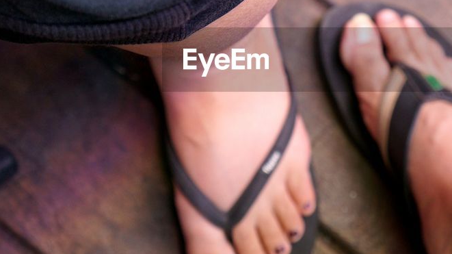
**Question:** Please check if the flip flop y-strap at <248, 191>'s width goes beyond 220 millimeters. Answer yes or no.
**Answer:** No

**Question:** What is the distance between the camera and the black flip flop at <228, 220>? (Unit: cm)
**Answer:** Roughly 62.0 centimeters

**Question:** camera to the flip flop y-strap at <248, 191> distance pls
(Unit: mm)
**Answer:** Roughly 623 millimeters

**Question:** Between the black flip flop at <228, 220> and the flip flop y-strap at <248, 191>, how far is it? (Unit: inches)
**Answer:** Roughly 1.0 inches

